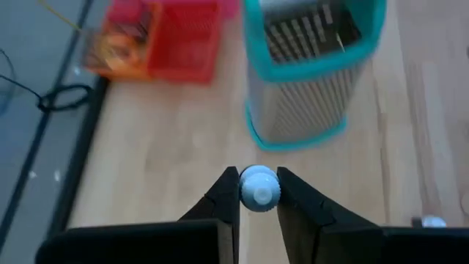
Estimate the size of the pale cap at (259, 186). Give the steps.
Real size ≈ 1.9 cm
Edge pixels: (258, 165), (261, 212)
Size in pixels = √((261 - 258)² + (212 - 165)²) = 47 px
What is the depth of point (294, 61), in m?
0.208
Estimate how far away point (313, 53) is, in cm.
20.6
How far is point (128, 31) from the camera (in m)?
0.428
